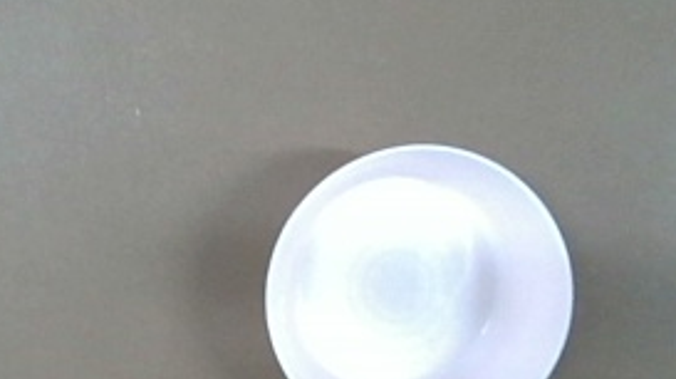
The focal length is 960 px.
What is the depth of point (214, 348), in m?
0.415
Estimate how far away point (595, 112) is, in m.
0.408
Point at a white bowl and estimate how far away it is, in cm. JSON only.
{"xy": [419, 271], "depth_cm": 41.0}
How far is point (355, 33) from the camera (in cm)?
40.5
